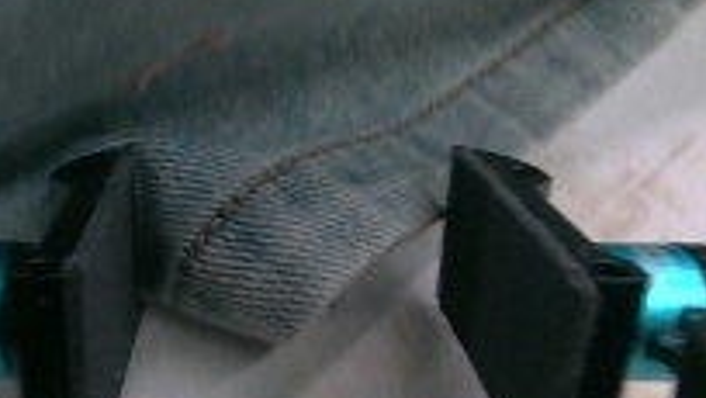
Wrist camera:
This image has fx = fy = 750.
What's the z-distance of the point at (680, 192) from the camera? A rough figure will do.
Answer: 5 in.
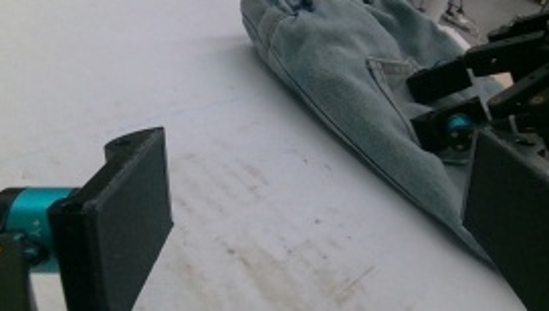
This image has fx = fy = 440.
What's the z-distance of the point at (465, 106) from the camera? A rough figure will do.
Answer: 10 in.
